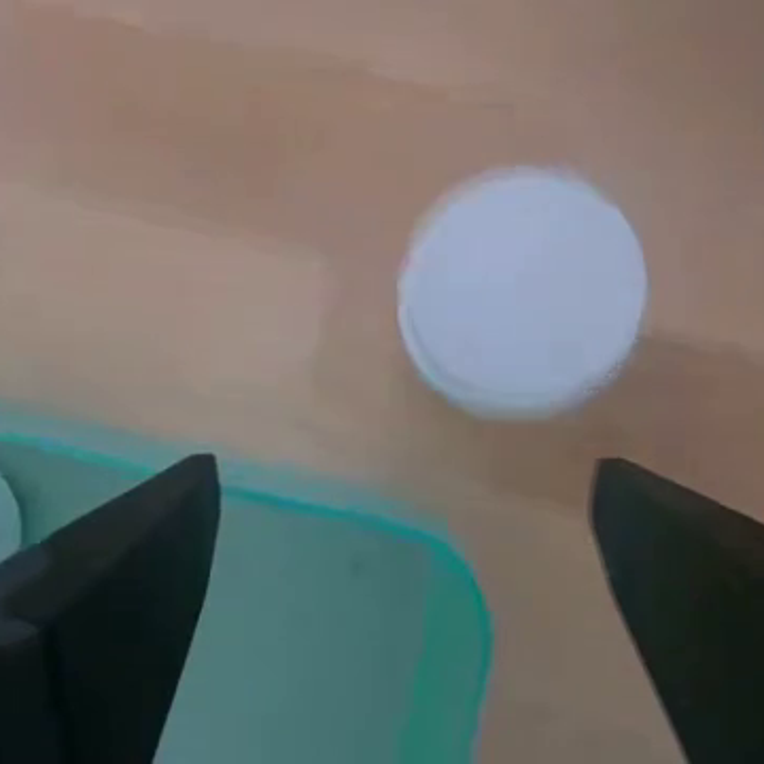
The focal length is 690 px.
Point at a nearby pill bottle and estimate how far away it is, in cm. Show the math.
Location: (521, 291)
Endpoints: (397, 292), (648, 292)
Span in the image = 648 − 397 = 251 px
Real span ≈ 3.8 cm
Depth = focal length × real span / span in the image = 690 × 3.8 / 251 = 10.4 cm
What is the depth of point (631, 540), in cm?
9.3
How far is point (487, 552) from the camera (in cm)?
17.1
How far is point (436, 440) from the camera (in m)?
0.173
